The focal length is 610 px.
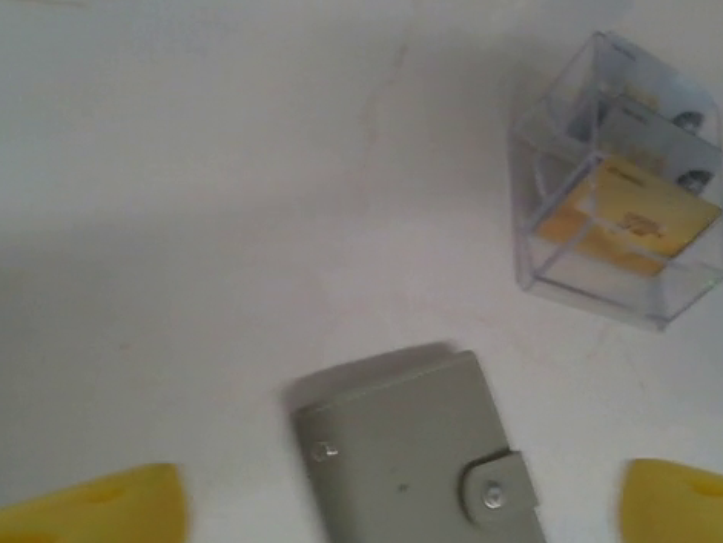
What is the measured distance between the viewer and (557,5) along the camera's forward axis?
40.6 centimetres

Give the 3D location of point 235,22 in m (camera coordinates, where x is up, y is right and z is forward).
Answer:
(0.107, -0.054, 0.259)

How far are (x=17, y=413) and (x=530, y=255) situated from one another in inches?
8.83

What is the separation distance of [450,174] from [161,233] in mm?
142

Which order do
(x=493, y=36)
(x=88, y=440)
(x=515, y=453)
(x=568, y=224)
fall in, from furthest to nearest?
(x=493, y=36) > (x=568, y=224) > (x=515, y=453) > (x=88, y=440)

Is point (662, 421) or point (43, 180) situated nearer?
point (43, 180)

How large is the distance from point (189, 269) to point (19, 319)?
0.053 metres

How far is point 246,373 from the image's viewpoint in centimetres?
20.5

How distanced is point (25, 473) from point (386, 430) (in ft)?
0.368

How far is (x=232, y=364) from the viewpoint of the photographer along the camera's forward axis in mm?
204

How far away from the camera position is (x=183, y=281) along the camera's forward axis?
0.206m

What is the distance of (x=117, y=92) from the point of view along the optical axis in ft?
0.719

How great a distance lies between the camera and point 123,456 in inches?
7.02

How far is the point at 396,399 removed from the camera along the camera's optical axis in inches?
8.88

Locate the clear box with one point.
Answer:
[620,221]

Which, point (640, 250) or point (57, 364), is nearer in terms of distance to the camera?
point (57, 364)

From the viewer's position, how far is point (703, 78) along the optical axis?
1.605 ft

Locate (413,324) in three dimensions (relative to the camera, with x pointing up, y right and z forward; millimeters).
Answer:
(-22, 22, 247)
